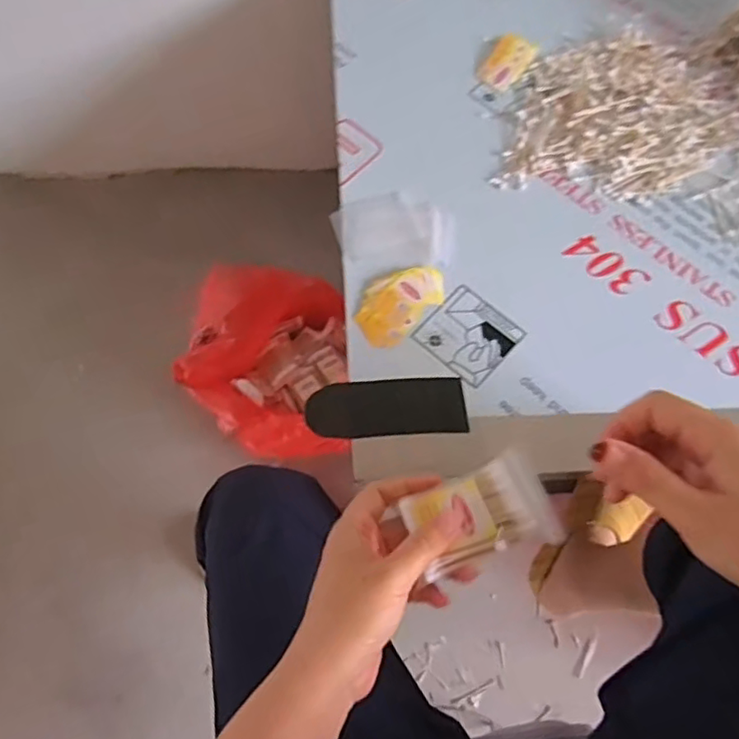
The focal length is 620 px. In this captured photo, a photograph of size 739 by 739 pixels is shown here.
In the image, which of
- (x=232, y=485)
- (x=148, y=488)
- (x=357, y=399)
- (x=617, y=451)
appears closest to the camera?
(x=617, y=451)

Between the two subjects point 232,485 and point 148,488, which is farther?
point 148,488

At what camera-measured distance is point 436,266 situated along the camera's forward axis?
0.72m

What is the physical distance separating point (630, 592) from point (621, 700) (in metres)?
0.15

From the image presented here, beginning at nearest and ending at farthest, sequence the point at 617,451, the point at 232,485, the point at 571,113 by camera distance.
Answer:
the point at 617,451
the point at 232,485
the point at 571,113

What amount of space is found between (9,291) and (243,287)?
14.56 inches

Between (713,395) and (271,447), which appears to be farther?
(271,447)

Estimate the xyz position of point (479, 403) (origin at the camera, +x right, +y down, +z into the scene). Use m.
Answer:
(0.116, 0.038, 0.652)

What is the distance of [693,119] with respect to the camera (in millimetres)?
806

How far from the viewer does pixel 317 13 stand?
1.06 metres

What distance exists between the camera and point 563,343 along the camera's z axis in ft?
2.38

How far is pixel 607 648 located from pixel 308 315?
2.497 ft

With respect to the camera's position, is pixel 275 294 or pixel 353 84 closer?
pixel 353 84

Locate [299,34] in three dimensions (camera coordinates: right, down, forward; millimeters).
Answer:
(-119, -555, 1081)

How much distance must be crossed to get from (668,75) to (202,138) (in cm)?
79.8

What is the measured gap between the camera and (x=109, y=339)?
1.08m

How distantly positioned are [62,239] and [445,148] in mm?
677

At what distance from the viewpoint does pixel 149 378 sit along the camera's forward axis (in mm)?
1097

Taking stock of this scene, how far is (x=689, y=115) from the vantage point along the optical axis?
806 mm

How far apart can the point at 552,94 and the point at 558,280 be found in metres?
0.26

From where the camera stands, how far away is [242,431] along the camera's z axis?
0.96 meters

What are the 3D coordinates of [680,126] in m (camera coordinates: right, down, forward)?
(0.385, -0.298, 0.798)

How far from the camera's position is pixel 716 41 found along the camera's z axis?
0.86 m
